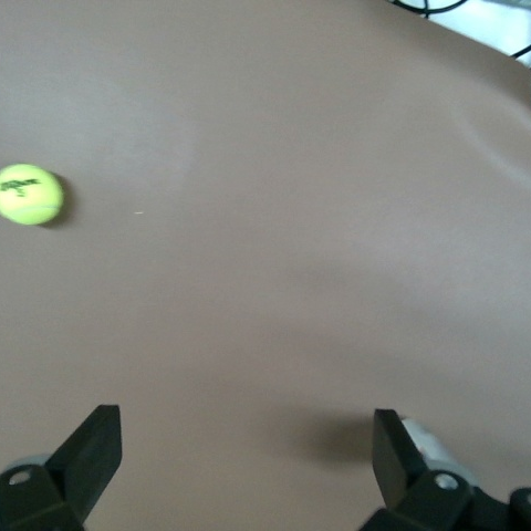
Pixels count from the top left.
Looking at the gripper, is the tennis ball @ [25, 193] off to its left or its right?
Left.
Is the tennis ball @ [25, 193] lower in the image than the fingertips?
No.
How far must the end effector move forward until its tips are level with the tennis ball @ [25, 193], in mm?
Roughly 314 millimeters.
